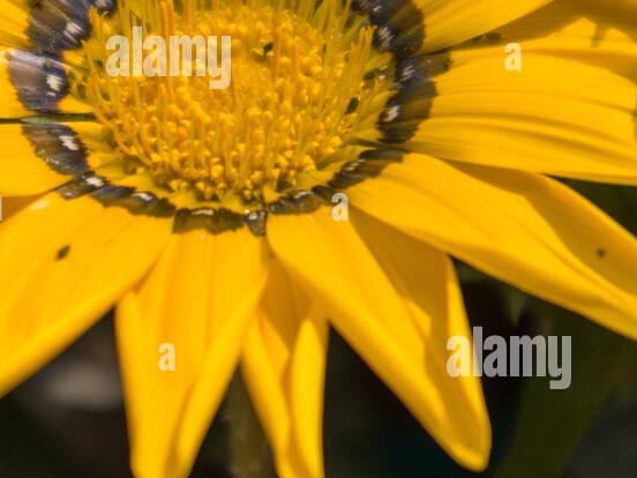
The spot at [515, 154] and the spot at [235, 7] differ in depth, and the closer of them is the spot at [515, 154].
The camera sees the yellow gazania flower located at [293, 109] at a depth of 168 mm.
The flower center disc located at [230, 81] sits 169 mm from the camera.
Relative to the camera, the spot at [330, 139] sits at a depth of 165 mm.
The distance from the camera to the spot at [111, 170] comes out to 164 mm.
